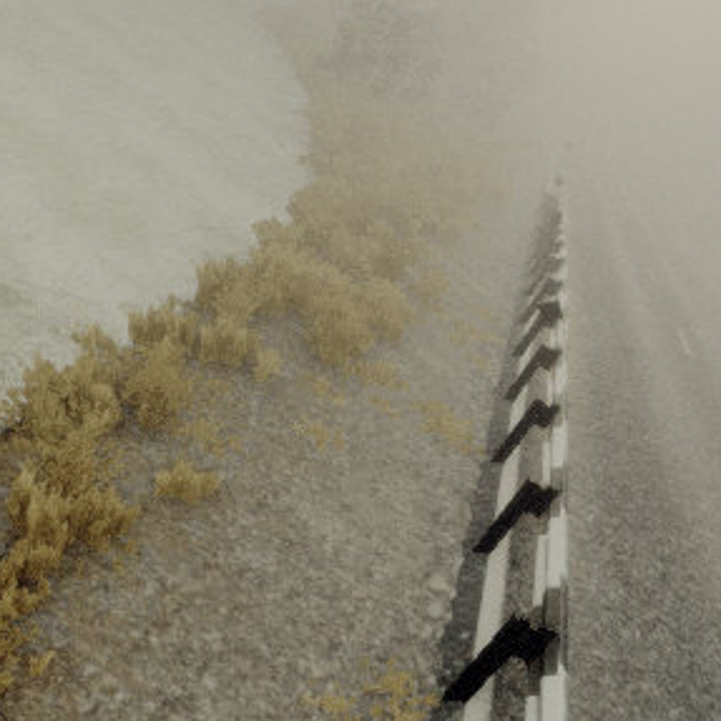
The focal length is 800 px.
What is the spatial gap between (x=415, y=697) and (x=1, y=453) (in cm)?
331

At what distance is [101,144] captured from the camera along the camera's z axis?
1401 centimetres

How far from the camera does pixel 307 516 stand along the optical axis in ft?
20.8

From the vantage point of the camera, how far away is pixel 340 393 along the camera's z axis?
8515mm

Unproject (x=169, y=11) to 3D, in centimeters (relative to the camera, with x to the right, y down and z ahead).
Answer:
(-696, -1194, 3078)

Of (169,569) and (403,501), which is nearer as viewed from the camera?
(169,569)

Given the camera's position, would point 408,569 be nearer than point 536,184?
Yes

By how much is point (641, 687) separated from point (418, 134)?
24.5 meters

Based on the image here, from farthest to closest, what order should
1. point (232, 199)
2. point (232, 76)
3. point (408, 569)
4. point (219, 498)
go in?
point (232, 76), point (232, 199), point (408, 569), point (219, 498)

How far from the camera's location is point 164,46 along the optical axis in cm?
2455

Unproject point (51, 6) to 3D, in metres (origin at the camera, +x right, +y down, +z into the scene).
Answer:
(-8.00, -8.77, 21.88)

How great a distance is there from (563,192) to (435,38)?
7.78 meters

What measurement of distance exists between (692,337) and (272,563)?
16.9m

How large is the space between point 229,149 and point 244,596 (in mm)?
13707

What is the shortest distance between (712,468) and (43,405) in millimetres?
9586

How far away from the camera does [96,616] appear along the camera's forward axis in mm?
4335

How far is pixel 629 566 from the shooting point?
788 cm

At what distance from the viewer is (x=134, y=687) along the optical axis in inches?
159

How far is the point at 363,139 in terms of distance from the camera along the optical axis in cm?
2169

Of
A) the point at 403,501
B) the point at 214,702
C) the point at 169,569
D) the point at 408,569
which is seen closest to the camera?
the point at 214,702

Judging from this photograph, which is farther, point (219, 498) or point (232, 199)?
point (232, 199)
